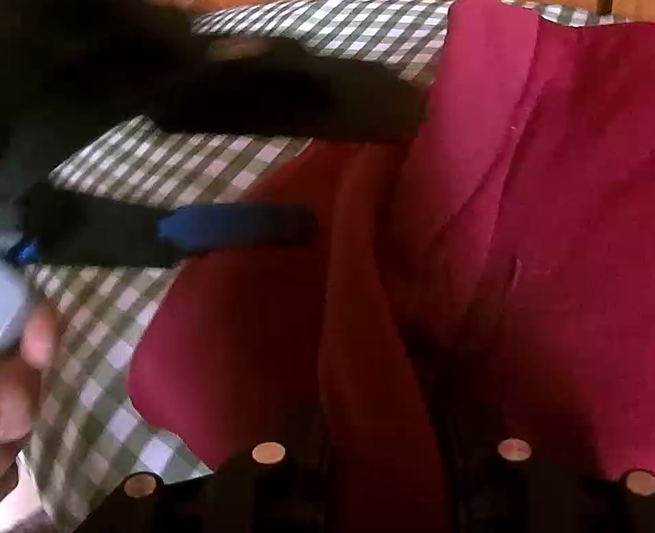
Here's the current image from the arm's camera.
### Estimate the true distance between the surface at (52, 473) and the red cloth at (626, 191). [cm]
28.1

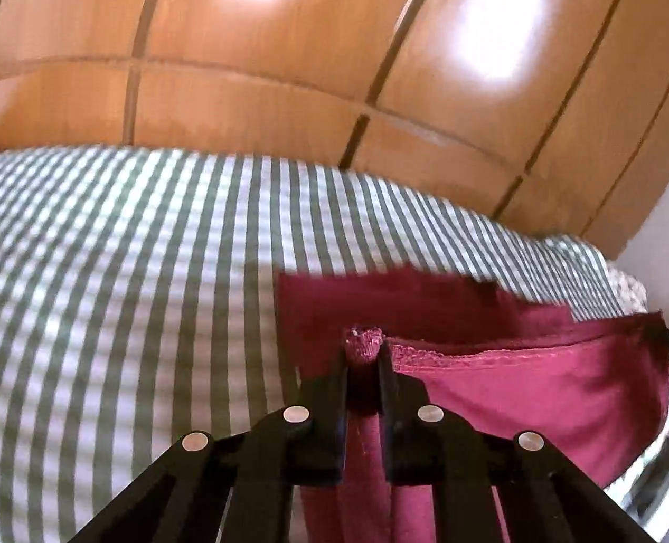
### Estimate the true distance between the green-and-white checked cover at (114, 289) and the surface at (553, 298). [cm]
67.9

